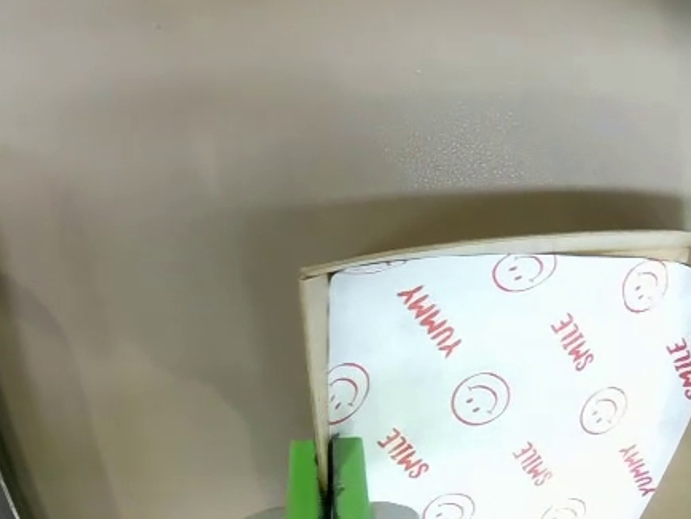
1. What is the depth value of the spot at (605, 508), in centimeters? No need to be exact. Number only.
18
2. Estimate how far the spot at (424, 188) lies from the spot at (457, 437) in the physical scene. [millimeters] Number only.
73
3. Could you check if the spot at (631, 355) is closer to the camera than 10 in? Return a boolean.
true
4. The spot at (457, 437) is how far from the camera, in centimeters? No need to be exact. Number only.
16
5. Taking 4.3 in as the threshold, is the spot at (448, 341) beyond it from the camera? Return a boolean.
true
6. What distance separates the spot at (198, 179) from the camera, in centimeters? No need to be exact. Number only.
14
